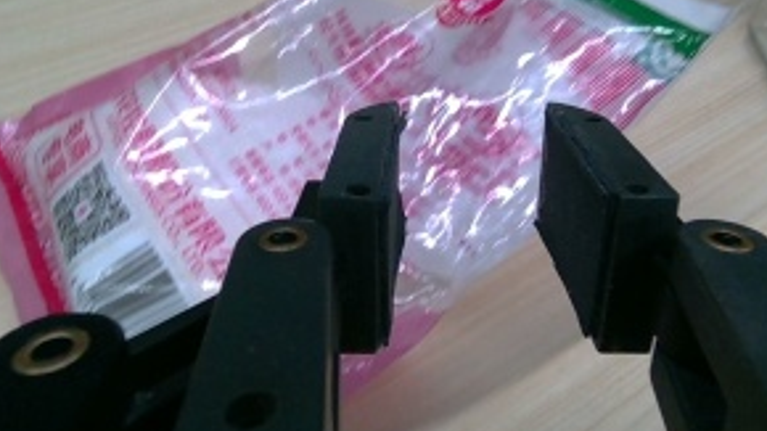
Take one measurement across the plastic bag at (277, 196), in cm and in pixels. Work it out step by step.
Real size ≈ 20.9 cm
Endpoints: (23, 314), (669, 17)
Size in pixels = √((669 − 23)² + (314 − 17)²) = 711 px
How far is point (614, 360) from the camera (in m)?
0.17
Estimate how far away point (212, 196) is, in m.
0.16
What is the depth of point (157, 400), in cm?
6.3
